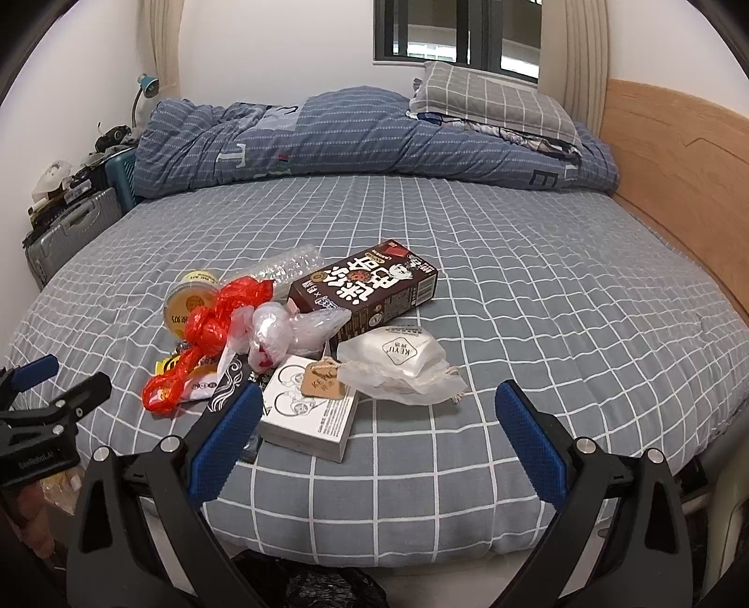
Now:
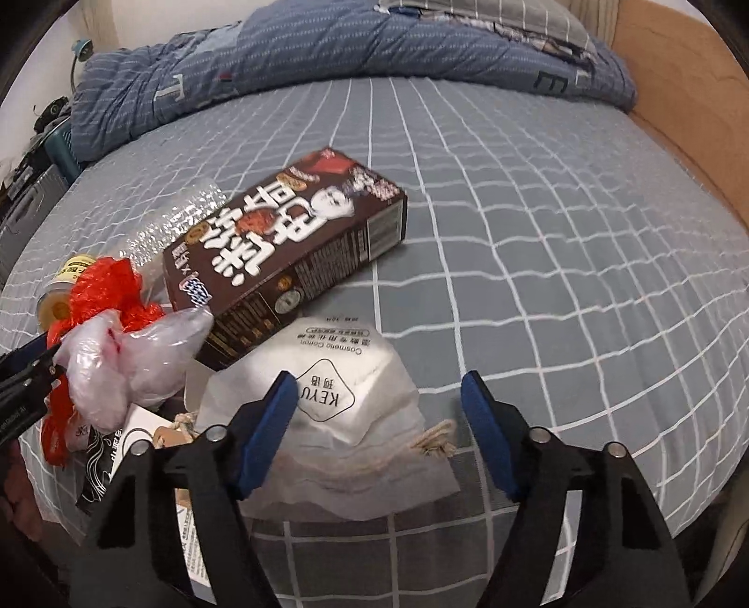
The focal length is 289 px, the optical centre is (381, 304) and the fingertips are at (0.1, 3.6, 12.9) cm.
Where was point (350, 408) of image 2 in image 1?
[414, 356]
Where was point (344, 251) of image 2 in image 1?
[406, 297]
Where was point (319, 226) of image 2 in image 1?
[395, 282]
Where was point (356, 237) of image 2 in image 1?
[412, 290]
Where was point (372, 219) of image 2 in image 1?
[421, 282]
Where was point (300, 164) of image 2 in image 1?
[377, 248]
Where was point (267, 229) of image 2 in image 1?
[367, 280]
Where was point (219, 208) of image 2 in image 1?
[329, 265]
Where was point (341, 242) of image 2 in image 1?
[405, 292]
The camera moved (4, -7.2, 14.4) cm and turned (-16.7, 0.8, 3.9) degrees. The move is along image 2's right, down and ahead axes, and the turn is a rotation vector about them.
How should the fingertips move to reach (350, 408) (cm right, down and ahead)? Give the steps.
In image 1: (414, 356)
Lens distortion: small
With the camera's turn undone = (414, 356) rotated by (16.7, -0.8, -3.9) degrees = (410, 269)
Shift in y = 269 - 408 = -139 px
Pixels from centre = 269 - 304 = -35 px
Depth = (focal length × move down - pixels from centre × move ahead) / shift = (289 × (-7.2) - (-35) × 14.4) / (-139) = (-2080.8 - (-504)) / (-139) = -1576.8 / (-139) = 11.3 cm
Right of the camera ≈ -1.3 cm
Down from the camera ≈ 4.3 cm
From the fingertips = (right, down, depth) - fingertips = (-1.3, 4.3, 11.3) - (0.1, 3.6, 12.9) = (-1.4, 0.7, -1.6) cm
Would the fingertips close on that exact spot? yes
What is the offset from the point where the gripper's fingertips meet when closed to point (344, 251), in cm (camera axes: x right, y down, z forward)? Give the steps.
In image 1: (406, 297)
Lens distortion: small
With the camera's turn undone = (406, 297) rotated by (16.7, -0.8, -3.9) degrees = (400, 208)
Shift in x = 400 - 344 = 56 px
Pixels from centre = 400 - 381 = 19 px
Depth = (focal length × move right - pixels from centre × move ahead) / shift = (289 × 4 - 19 × 14.4) / 56 = (1156 - 273.6) / 56 = 882.4 / 56 = 15.8 cm
Right of the camera = (x - centre x) × depth / focal length = (344 - 381) × 15.8 / 289 = -2.0 cm
Down from the camera = (y - centre y) × depth / focal length = (251 - 304) × 15.8 / 289 = -2.9 cm
From the fingertips = (right, down, depth) - fingertips = (-2.0, -2.9, 15.8) - (0.1, 3.6, 12.9) = (-2.1, -6.5, 2.9) cm
Would the fingertips close on that exact spot? no
